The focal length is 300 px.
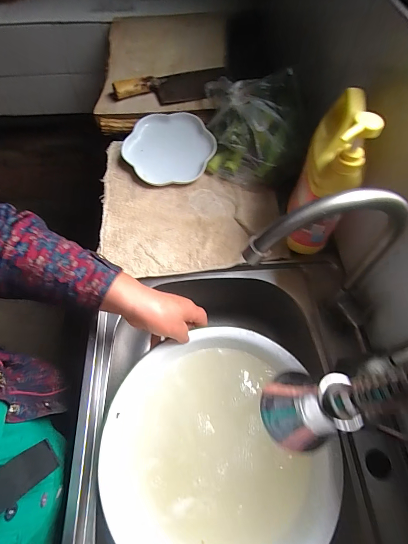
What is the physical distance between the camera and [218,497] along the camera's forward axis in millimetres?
399

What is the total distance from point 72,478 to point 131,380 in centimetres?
13.3

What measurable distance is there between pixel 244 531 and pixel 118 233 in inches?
18.46

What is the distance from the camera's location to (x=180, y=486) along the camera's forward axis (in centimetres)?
40.5

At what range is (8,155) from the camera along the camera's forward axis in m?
1.44

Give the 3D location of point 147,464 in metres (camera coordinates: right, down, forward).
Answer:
(-0.074, 0.254, 0.413)

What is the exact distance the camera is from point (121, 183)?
61.0 centimetres

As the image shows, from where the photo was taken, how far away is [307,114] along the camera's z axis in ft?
1.72

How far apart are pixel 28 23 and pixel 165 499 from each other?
1.30 metres

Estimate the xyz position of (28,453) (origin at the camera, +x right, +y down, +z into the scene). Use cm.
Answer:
(-16.7, 17.2, 29.8)

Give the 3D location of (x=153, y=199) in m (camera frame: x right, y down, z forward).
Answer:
(-0.098, -0.142, 0.590)

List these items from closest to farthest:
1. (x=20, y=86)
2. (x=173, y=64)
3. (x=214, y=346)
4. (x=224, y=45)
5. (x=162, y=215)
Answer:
(x=214, y=346) → (x=162, y=215) → (x=173, y=64) → (x=224, y=45) → (x=20, y=86)

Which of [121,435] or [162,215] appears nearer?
[121,435]

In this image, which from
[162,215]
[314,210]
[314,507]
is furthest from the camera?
[162,215]

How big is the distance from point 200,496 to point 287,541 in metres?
0.11

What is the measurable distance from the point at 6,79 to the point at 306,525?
4.796 ft

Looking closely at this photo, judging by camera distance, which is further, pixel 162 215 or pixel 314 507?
pixel 162 215

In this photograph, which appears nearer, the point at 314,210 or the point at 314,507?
the point at 314,210

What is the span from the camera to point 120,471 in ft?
1.28

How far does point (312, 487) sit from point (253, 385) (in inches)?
5.30

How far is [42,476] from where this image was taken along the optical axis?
0.965 ft

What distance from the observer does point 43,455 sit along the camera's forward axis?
1.030 ft

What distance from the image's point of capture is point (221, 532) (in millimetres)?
384
